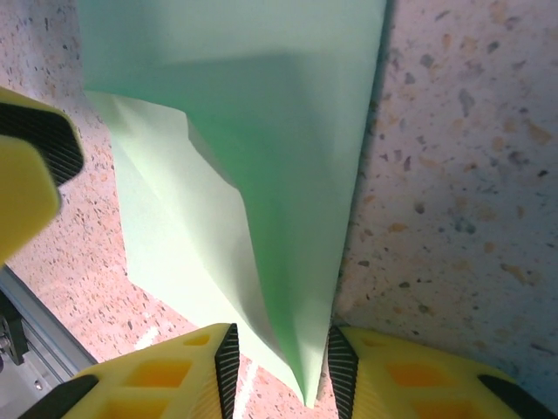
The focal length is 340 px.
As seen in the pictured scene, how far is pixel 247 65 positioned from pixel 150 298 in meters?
0.109

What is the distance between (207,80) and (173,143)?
24 mm

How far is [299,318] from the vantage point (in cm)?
9.5

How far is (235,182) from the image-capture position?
0.093m

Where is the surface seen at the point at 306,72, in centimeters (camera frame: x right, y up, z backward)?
(0.6, 3.0, -7.2)

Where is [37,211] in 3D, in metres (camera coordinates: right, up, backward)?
(-0.044, 0.000, -0.061)

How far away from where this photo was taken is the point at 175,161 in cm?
10.6

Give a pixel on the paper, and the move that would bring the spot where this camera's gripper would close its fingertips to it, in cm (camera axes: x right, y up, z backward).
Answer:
(262, 114), offset (-0.6, 5.8, 1.2)

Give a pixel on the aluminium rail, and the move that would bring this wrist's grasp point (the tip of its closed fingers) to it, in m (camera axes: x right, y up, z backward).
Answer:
[45, 325], offset (-0.184, -0.053, -0.170)

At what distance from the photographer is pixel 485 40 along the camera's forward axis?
54mm

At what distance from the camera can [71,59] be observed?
0.405 ft

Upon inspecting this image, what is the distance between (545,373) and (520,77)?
55 mm

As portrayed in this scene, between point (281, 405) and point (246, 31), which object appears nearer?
point (246, 31)

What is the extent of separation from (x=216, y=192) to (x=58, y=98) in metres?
0.091

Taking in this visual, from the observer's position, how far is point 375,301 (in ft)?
0.267

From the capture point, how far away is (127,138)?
0.117 m

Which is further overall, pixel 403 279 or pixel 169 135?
pixel 169 135

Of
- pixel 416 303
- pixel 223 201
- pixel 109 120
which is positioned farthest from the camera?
pixel 109 120

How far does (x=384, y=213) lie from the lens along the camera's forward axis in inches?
2.89
